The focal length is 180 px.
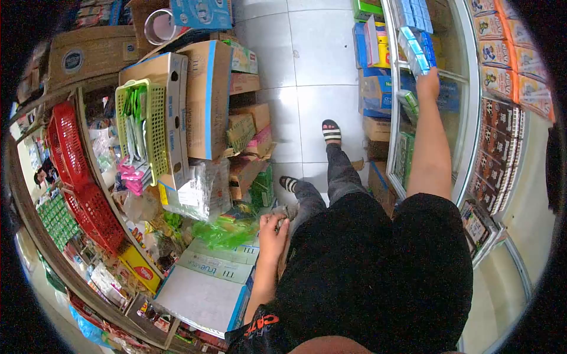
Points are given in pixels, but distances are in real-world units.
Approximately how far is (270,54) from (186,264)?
1291 mm

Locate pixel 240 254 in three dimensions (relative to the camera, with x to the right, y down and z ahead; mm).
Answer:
(-223, 439, 829)

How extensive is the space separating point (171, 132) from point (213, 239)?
1.534ft

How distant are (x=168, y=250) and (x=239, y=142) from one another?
3.033 ft

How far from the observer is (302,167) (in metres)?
1.242

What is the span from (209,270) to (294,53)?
4.206ft

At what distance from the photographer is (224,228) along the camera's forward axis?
71.6cm

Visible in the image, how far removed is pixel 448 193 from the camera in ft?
0.690

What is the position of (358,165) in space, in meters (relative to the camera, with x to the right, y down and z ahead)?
(0.497, -0.021, 1.152)

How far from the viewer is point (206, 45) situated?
1.419 ft

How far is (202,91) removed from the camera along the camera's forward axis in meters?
0.496

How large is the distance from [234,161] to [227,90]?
306 mm

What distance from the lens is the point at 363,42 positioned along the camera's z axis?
674 mm

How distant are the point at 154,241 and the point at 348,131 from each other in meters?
1.453

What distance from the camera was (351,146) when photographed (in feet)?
3.635

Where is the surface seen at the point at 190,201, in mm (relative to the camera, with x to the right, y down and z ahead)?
(-356, 125, 617)

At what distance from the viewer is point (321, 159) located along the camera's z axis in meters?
1.140

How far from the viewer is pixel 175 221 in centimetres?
78.0
